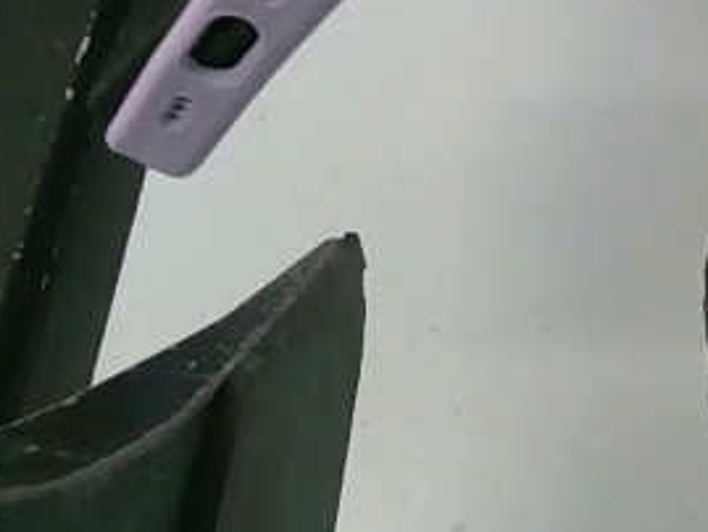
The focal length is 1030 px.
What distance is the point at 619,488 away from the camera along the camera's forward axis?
342 mm

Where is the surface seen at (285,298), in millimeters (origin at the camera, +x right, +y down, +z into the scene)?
(-8, 4, 125)

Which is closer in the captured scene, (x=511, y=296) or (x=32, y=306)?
(x=511, y=296)

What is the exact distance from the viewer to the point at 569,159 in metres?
0.41

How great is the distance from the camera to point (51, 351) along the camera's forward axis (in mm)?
418

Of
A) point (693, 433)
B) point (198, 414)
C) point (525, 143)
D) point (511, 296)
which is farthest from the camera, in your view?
point (525, 143)

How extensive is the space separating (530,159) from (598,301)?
69mm

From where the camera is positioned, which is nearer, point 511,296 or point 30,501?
point 30,501

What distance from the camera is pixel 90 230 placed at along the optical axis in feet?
1.45

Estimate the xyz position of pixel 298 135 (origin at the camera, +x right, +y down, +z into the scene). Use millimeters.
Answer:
(-22, -55, 438)

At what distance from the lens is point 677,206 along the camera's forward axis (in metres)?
0.39

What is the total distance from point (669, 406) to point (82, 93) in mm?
287

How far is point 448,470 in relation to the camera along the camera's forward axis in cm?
35.7

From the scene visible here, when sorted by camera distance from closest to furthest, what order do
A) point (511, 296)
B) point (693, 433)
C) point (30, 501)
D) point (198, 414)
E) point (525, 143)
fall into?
point (30, 501)
point (198, 414)
point (693, 433)
point (511, 296)
point (525, 143)

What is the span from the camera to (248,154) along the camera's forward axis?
0.44 meters

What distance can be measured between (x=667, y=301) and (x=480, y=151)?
0.324 feet

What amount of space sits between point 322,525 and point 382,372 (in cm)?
25.0

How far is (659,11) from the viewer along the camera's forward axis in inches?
17.03

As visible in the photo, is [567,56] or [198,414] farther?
[567,56]

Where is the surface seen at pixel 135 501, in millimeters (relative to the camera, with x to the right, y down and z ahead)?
(-14, 15, 74)

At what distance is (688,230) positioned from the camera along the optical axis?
14.97 inches

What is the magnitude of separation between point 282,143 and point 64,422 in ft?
1.15

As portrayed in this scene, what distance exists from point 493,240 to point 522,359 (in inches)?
1.98
